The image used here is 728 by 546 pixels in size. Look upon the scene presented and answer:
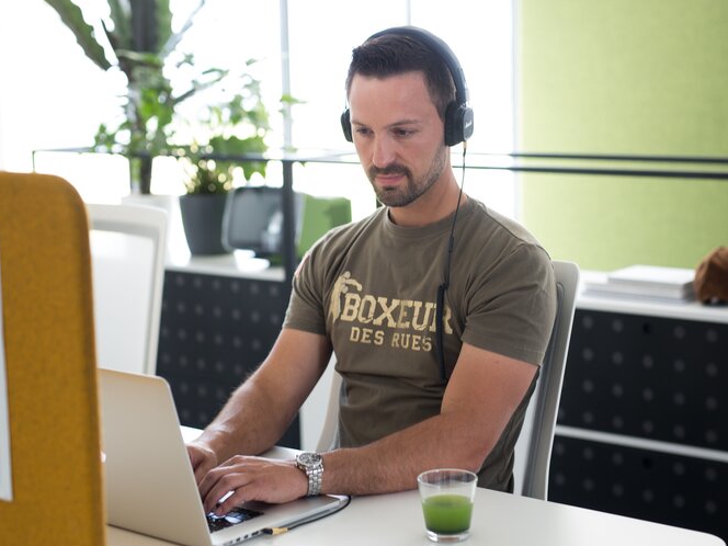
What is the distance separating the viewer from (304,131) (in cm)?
621

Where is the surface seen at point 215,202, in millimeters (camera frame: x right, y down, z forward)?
(-434, -207, 3520)

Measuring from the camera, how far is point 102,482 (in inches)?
34.2

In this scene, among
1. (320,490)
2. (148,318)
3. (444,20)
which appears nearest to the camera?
(320,490)

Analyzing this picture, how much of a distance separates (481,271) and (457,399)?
0.67 feet

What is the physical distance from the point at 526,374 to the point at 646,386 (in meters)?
1.10

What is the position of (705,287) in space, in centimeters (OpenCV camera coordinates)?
(76, 3, 263)

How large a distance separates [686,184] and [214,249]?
2.24m

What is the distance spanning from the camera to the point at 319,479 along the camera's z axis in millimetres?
1487

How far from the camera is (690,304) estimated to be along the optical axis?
265cm

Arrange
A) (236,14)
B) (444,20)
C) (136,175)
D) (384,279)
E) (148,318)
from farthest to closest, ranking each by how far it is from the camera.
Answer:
(444,20) > (236,14) > (136,175) > (148,318) > (384,279)

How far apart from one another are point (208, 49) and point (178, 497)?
14.6ft

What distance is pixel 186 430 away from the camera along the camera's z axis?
1.80m

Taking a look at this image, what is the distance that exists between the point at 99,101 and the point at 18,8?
55 cm

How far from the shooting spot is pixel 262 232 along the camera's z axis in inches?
131

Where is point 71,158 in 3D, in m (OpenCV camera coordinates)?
(-1.15, -0.45, 4.78)

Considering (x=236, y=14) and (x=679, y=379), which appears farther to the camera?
(x=236, y=14)

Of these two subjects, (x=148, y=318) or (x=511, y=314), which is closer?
(x=511, y=314)

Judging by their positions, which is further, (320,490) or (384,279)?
(384,279)

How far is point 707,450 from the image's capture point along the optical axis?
2597 millimetres

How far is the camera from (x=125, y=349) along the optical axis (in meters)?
2.35

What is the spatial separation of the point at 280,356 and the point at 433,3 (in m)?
5.29

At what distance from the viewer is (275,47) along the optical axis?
5837 mm
